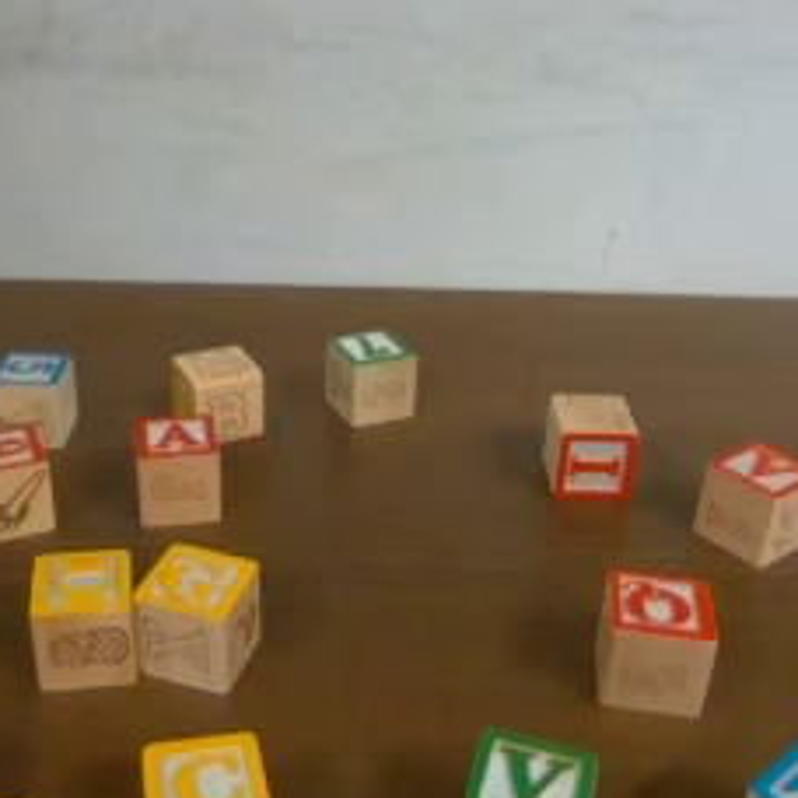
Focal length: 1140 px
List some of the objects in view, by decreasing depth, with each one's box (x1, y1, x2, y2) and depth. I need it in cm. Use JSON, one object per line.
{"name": "wooden alphabet block", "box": [326, 329, 420, 427], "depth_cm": 48.4}
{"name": "wooden alphabet block", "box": [172, 346, 266, 441], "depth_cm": 46.9}
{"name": "wooden alphabet block", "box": [542, 396, 640, 500], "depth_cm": 43.6}
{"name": "wooden alphabet block", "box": [133, 413, 220, 528], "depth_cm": 41.7}
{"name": "wooden alphabet block", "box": [32, 550, 136, 693], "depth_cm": 34.1}
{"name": "wooden alphabet block", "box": [136, 542, 262, 693], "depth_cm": 33.8}
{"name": "wooden alphabet block", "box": [595, 570, 721, 718], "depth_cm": 33.3}

